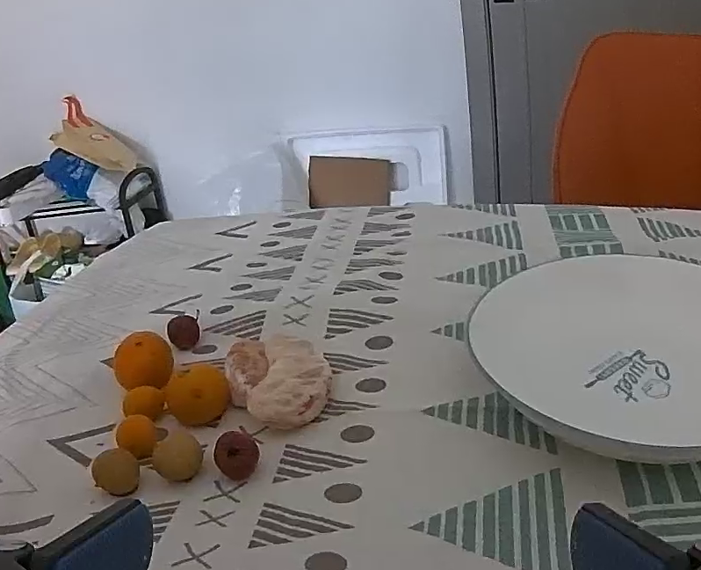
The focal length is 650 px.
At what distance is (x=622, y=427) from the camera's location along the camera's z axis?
32.6 centimetres

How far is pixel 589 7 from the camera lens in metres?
1.57

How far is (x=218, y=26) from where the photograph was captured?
183.6cm

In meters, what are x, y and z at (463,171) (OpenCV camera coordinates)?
(0.324, -0.333, 1.870)

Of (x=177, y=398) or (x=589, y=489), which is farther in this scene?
(x=177, y=398)

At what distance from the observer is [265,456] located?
1.155ft

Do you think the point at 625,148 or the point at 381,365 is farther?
the point at 625,148

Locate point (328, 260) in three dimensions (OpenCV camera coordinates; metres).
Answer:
(-0.020, -0.021, 0.575)

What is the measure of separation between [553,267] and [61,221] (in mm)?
1926

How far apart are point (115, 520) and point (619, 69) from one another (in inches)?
33.75

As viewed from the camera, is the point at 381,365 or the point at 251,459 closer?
the point at 251,459

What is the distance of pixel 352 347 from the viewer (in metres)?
0.44

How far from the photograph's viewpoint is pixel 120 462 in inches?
13.11

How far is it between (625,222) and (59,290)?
1.818 feet

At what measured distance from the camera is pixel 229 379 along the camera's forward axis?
0.40m

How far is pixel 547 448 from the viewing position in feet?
1.08

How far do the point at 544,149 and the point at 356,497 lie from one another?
1.63 metres
